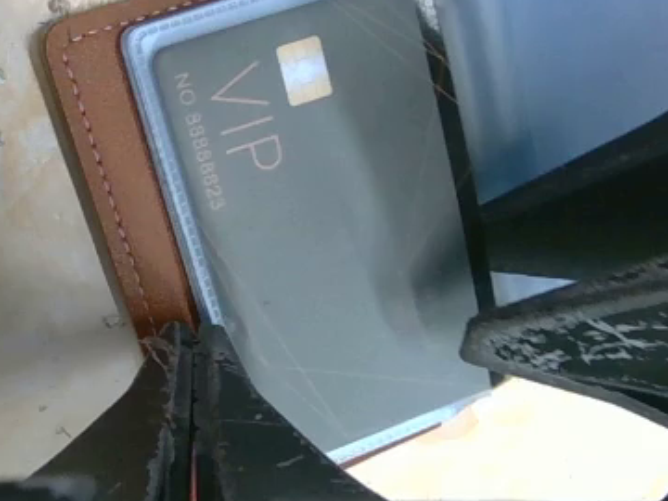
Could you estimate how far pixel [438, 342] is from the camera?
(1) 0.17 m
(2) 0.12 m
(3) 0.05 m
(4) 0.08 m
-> (1)
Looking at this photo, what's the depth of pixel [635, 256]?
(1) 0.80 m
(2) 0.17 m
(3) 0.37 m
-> (2)
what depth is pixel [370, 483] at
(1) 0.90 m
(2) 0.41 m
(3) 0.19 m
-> (3)
